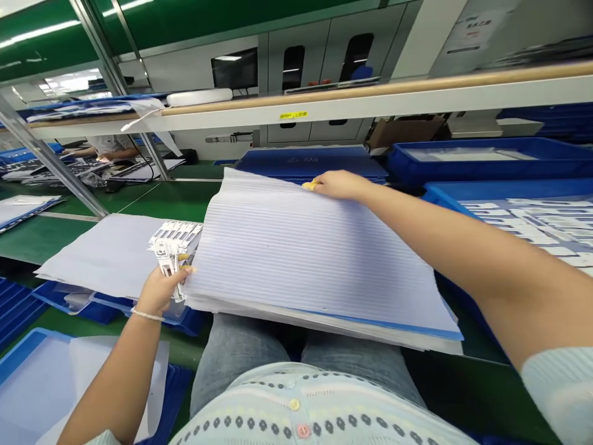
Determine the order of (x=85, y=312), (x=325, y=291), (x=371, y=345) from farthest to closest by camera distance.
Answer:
(x=85, y=312), (x=371, y=345), (x=325, y=291)

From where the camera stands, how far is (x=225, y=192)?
14.98 inches

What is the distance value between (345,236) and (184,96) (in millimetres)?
523

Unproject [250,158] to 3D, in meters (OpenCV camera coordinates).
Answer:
(-0.197, -0.362, 0.808)

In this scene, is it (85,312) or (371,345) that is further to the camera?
(85,312)

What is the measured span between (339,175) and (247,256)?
25.5cm

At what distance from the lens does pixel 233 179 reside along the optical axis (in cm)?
40.2

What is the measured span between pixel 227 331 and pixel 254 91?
1832mm

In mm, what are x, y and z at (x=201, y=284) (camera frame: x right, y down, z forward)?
(-171, 152, 321)

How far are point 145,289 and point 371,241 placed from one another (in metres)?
0.41

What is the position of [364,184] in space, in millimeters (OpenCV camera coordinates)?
(101, -83, 372)

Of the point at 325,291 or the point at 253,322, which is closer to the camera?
the point at 325,291

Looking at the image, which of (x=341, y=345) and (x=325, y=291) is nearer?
(x=325, y=291)

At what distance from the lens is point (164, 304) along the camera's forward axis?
0.891 ft

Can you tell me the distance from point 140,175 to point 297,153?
1088 millimetres

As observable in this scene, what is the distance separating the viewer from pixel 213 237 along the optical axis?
0.34 m

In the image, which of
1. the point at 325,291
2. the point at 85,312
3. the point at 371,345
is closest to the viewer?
the point at 325,291

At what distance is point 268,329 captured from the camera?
56.0 cm

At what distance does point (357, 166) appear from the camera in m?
0.78

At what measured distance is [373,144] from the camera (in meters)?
1.45

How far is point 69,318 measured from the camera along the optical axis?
2.645 feet

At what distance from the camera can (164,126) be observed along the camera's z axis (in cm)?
39.2

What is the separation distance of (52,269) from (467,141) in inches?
77.89
